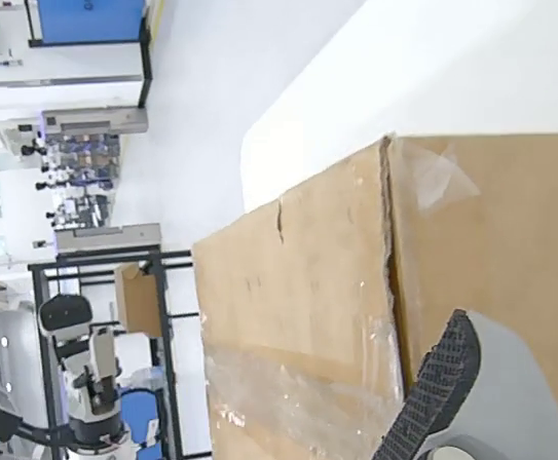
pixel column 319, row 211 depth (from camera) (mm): 240
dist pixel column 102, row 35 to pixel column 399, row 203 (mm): 5165
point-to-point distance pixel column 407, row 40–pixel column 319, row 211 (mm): 238
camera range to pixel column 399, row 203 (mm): 192
